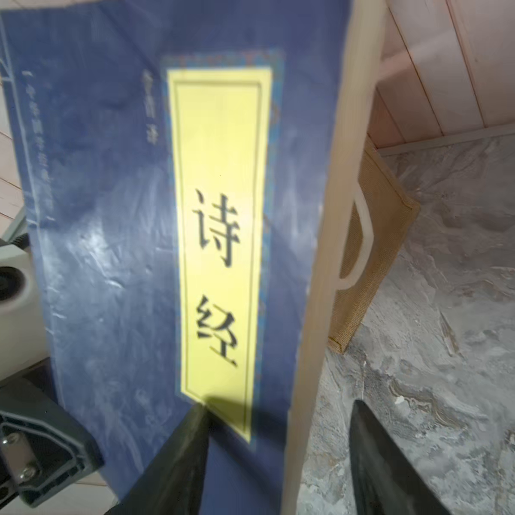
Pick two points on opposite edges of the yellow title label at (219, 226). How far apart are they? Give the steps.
Actual size ≈ 9.6 cm
Edge pixels: (219, 68), (219, 416)
Size in the image = 416 − 68 = 348 px
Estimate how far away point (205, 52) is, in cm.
6.8
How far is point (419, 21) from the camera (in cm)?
38.8
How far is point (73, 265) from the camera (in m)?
0.122
